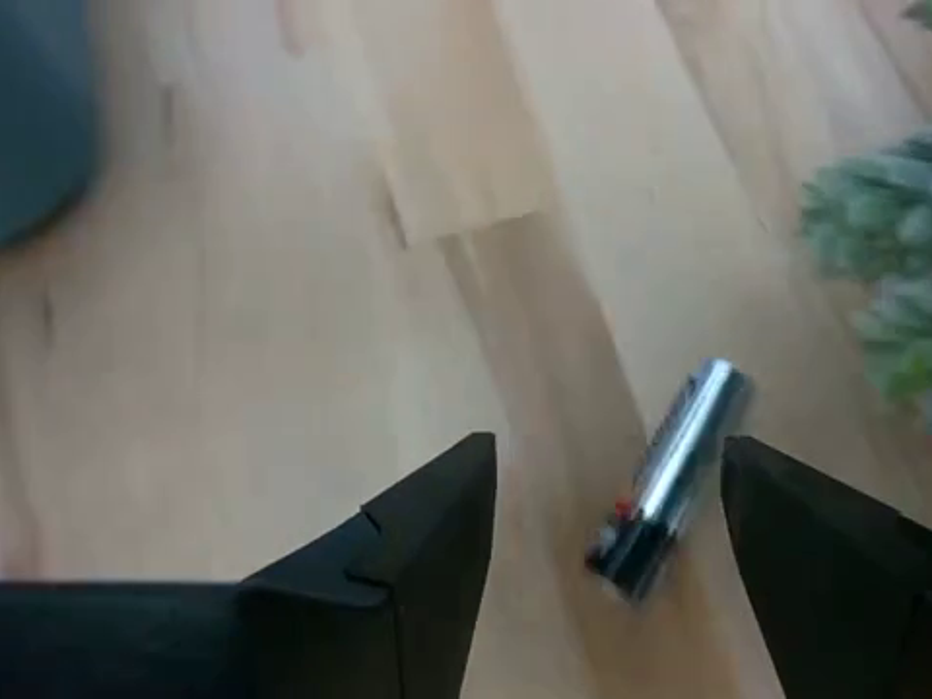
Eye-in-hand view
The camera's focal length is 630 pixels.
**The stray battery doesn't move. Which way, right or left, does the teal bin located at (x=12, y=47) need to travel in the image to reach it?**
Right.

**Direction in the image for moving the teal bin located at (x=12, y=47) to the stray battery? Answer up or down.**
Down.

